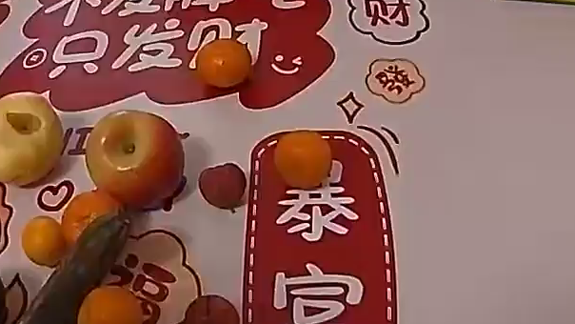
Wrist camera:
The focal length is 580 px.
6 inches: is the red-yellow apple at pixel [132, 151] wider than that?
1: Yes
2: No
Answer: 2
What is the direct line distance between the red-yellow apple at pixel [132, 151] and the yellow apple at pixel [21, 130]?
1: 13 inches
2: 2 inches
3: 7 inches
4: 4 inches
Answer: 4
